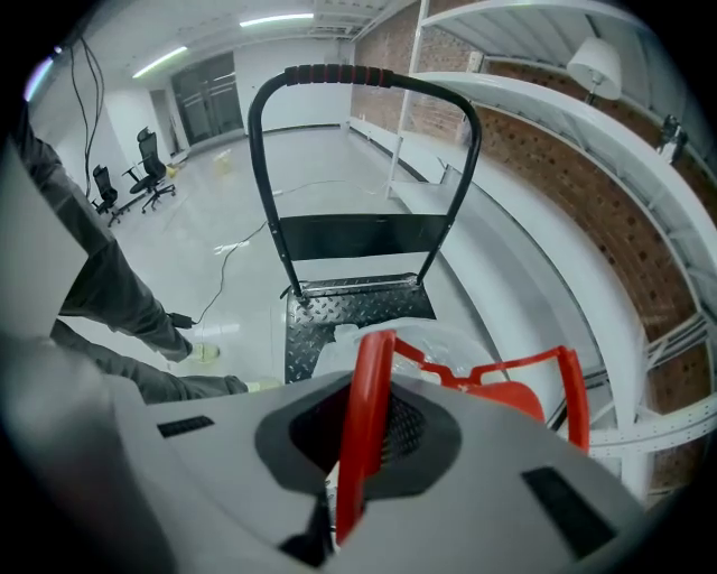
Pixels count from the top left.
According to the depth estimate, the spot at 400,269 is 1059 millimeters from the camera.
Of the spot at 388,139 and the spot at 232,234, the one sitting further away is the spot at 388,139.
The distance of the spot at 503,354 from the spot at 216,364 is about 1414 millimeters.
